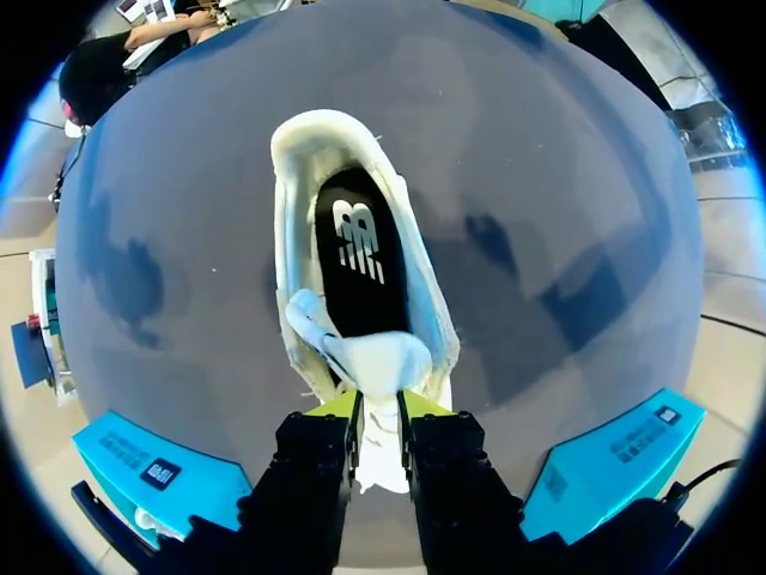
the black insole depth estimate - 164 mm
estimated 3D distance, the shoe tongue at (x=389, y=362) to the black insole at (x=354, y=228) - 95 mm
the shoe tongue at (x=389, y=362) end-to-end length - 42 mm
